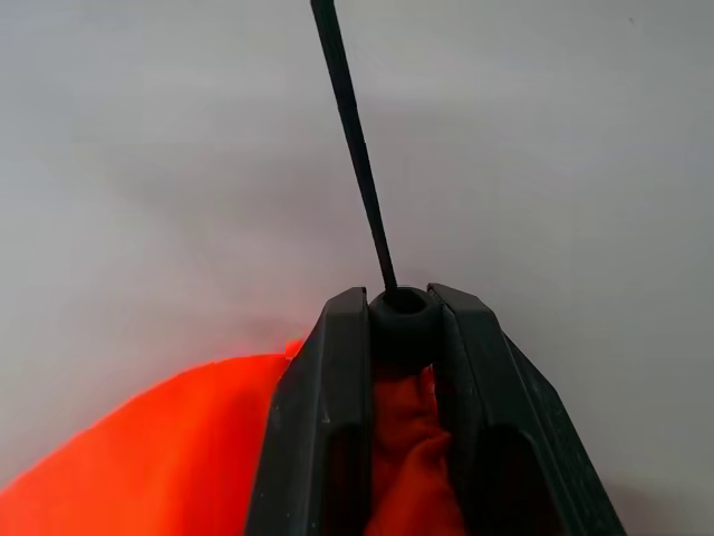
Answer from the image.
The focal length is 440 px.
black stopper (x, y) ... column 402, row 313
the surface at column 494, row 361 observed depth ... 68mm.
measured depth of the surface at column 292, row 400 ... 64mm.
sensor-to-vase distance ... No vase in this image.
